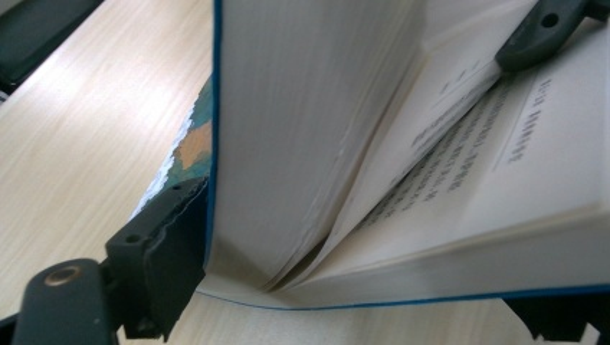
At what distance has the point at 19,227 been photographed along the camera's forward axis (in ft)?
0.880

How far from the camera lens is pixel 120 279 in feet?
0.216

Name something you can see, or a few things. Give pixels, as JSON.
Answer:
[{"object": "open book", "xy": [302, 130]}]

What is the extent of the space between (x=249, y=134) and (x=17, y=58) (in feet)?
3.970

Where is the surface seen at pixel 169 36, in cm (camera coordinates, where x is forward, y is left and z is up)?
(35.0, 15.4, 15.4)

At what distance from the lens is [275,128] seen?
6.2cm

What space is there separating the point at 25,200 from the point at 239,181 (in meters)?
0.323

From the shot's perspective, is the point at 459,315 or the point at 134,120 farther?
the point at 134,120

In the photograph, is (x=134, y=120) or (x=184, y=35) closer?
(x=134, y=120)

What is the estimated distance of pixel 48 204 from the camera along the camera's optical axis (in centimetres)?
27.3

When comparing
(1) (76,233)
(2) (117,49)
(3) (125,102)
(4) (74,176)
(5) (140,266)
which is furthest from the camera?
(2) (117,49)

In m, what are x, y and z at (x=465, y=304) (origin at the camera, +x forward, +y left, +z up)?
(0.171, -0.089, -0.073)

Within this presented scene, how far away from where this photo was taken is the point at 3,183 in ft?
0.978

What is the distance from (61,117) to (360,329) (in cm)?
35.7

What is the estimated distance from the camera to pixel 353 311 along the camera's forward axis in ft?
0.597

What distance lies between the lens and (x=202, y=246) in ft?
0.271

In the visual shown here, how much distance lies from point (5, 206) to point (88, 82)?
0.148 metres

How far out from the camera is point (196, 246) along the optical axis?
8.1 centimetres
